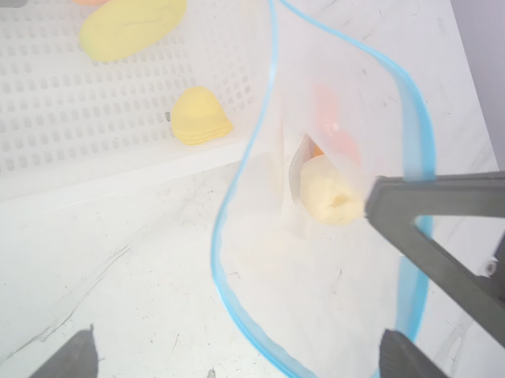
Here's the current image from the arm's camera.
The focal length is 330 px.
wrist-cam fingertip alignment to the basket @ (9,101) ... 0.201 m left / 0.002 m up
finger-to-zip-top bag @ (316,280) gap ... 0.319 m
